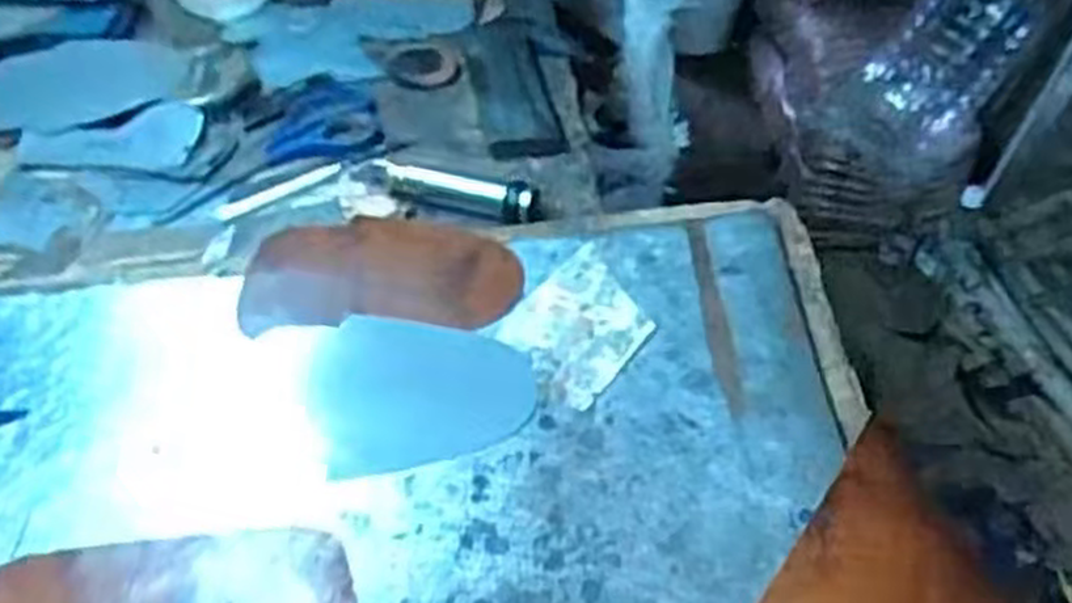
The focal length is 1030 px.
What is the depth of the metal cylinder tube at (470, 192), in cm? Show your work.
Endpoints: (386, 183), (538, 206)
Real span ≈ 10.2 cm
Span in pixels = √((538 - 386)² + (206 - 183)²) = 154 px
Distance = focal length · real span / span in pixels = 1030 · 10.2 / 154 = 68.2 cm
